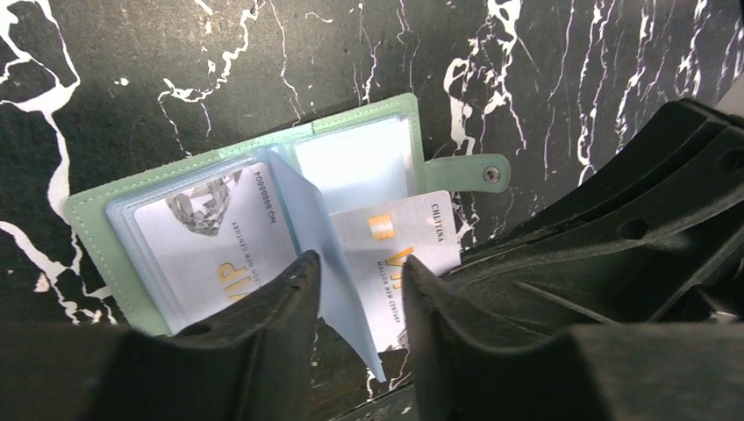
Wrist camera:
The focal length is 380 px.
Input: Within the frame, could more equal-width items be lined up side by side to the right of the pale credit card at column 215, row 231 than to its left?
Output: yes
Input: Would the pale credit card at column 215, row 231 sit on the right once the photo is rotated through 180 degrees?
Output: yes
